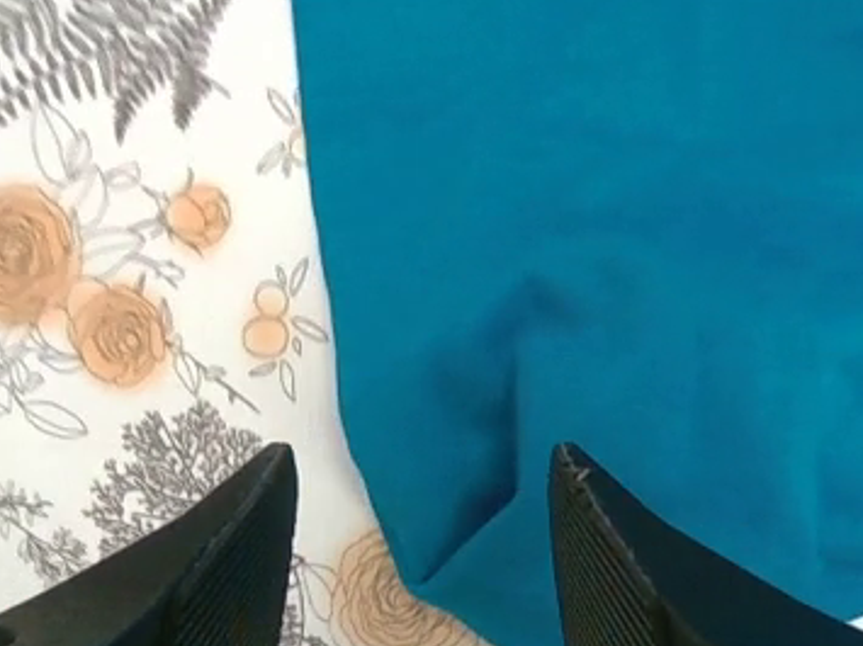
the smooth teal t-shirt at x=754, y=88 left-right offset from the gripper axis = Right by 79mm.
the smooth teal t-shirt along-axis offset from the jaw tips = 113mm.
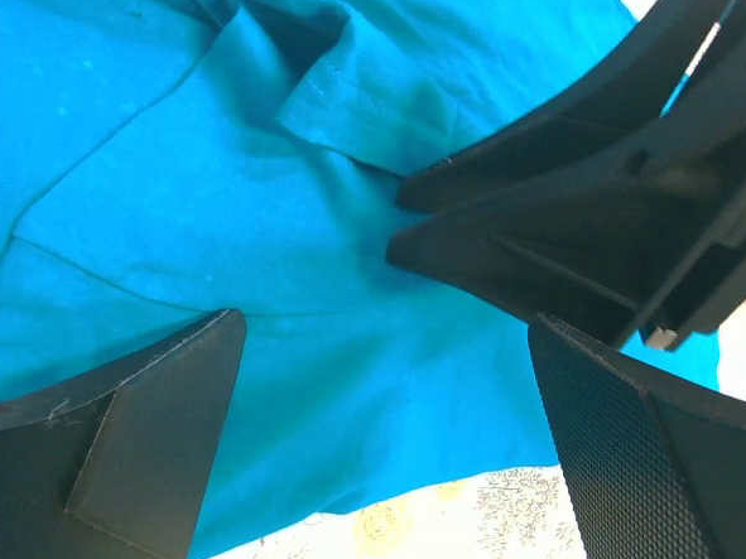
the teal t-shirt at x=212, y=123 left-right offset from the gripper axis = Left by 49mm.
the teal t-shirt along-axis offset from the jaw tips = 41mm.
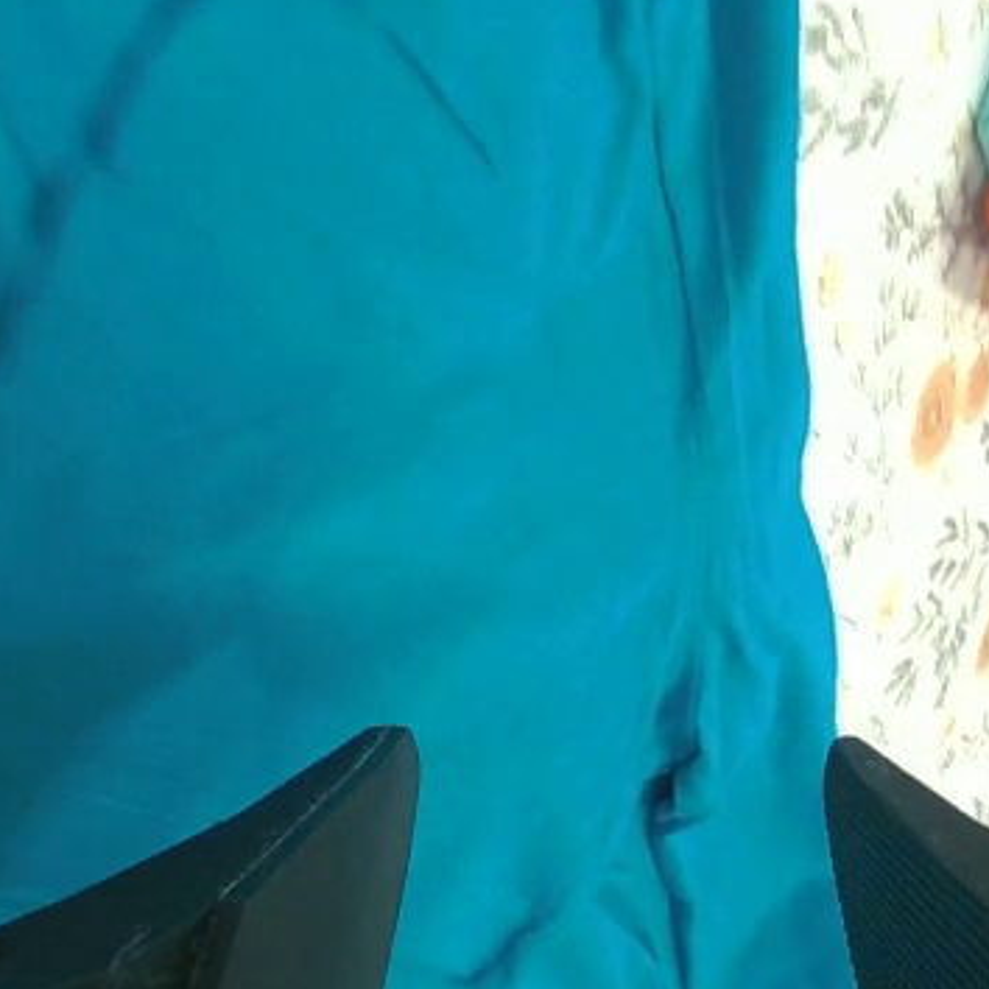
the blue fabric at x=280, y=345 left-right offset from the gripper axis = Left by 46mm.
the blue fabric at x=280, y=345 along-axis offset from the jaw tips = 43mm.
